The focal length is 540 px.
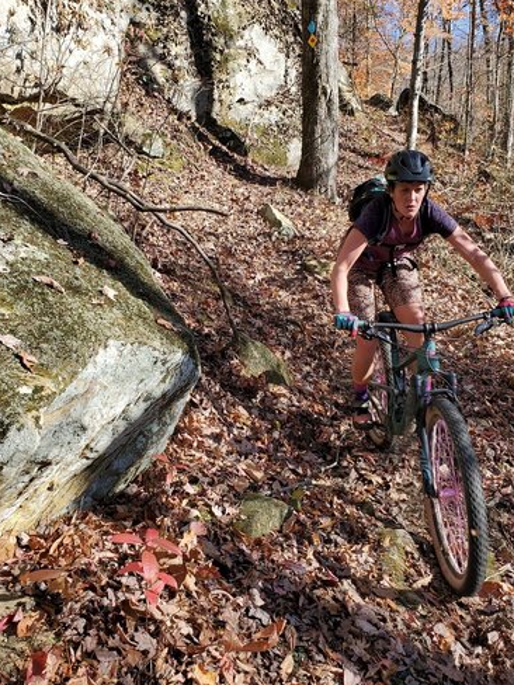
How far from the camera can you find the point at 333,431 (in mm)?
5293

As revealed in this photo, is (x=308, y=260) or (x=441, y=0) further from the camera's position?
(x=441, y=0)

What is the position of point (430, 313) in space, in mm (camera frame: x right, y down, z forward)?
(2554, -430, 7946)

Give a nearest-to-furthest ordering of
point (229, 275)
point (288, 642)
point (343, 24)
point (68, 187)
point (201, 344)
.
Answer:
point (288, 642), point (68, 187), point (201, 344), point (229, 275), point (343, 24)

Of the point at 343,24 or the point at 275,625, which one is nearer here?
the point at 275,625

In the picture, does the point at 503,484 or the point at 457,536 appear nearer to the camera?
the point at 457,536

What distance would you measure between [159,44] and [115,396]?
32.9 feet

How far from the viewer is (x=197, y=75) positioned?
11311 millimetres

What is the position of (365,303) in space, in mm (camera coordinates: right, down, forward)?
(976, -350, 4836)

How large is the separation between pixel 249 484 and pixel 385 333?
1.70 m

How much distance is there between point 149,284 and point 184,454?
4.48 feet

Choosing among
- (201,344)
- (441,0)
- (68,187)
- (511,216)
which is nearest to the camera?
(68,187)

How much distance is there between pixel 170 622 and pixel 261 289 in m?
5.01

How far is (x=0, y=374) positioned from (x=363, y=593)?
264 centimetres

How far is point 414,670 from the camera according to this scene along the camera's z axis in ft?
10.6

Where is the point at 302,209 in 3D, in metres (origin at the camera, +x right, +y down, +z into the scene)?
(0.86, -2.49, 10.02)

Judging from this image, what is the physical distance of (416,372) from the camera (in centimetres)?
409

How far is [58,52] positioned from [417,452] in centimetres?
676

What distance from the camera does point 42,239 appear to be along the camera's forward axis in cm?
374

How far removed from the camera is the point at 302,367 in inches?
245

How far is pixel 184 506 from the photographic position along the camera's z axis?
12.2 ft

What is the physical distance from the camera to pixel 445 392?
3.83 meters

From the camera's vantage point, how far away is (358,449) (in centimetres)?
511
